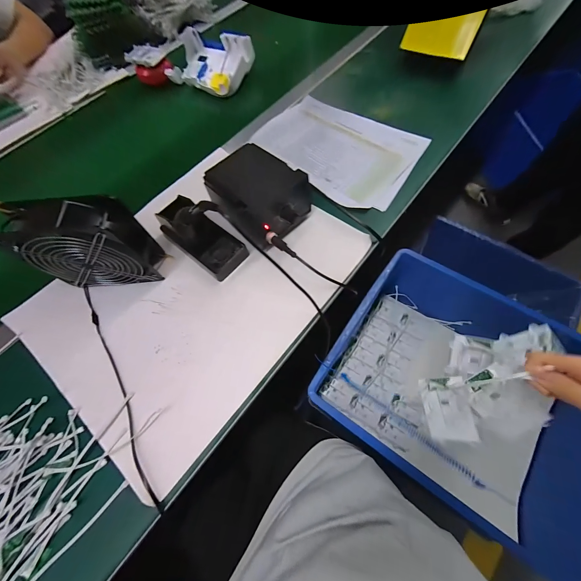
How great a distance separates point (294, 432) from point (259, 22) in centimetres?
124.1

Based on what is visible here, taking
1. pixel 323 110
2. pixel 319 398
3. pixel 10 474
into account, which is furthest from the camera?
pixel 323 110

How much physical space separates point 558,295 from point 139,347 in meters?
1.215

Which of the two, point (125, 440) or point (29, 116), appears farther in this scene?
point (29, 116)

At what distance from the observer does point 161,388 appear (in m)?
0.379

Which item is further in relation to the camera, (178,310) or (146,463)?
(178,310)

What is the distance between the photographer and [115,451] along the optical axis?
1.138 feet

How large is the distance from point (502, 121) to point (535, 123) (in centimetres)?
12.1

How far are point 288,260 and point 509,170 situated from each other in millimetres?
1253

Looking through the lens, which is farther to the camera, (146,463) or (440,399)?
(440,399)

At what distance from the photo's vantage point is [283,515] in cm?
40.2

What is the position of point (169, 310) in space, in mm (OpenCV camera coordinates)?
(-192, 32, 426)

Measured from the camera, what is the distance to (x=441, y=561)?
11.74 inches

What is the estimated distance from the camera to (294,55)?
0.988 meters

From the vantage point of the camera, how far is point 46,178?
67.3 cm

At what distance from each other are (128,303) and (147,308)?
0.032m

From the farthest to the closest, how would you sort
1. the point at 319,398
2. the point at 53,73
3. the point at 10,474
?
the point at 53,73 → the point at 319,398 → the point at 10,474

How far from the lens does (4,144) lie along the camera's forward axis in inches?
23.77

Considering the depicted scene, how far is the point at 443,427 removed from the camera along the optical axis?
1.213ft

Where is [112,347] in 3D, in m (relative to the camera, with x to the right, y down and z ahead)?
(-0.267, 0.085, 0.404)

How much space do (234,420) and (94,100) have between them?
822mm

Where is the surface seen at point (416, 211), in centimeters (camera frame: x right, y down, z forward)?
(65.6, -41.1, 140.7)

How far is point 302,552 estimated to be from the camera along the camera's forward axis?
358 mm
